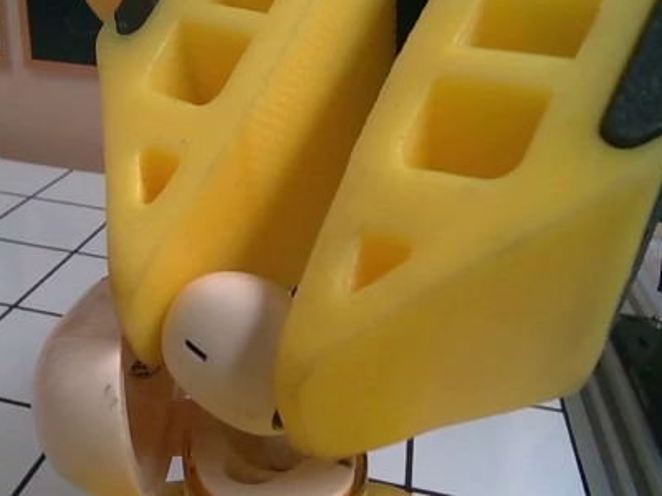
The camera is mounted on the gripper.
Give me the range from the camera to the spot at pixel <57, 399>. 6.5 cm.
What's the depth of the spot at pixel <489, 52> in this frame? 6.4 cm.
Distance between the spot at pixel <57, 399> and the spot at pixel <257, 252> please 2.8 cm.
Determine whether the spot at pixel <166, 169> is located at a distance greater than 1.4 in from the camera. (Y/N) Y.
